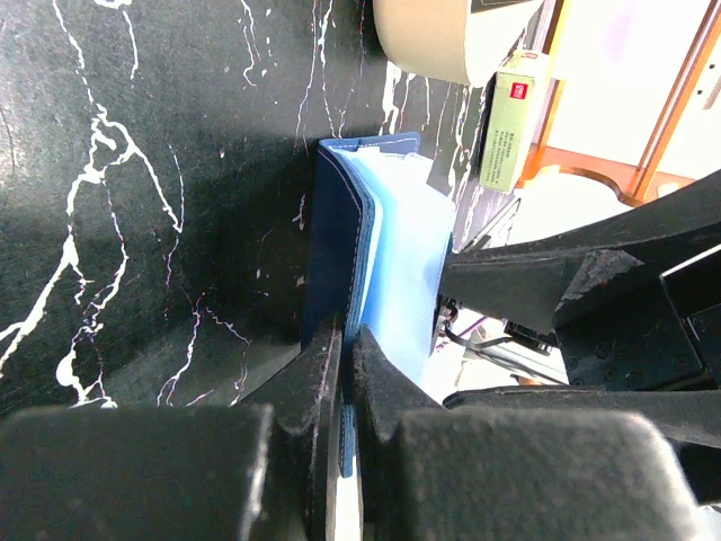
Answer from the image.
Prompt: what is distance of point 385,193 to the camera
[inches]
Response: Maybe 5.3 inches.

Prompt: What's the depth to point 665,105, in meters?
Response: The camera is 0.567 meters from point 665,105.

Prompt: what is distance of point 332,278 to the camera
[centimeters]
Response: It's roughly 16.0 centimeters from the lens.

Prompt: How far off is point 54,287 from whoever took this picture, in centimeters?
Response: The camera is 10.3 centimeters from point 54,287.

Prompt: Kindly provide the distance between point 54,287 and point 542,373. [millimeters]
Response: ~843 millimeters

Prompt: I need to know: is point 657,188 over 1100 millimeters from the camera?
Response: No

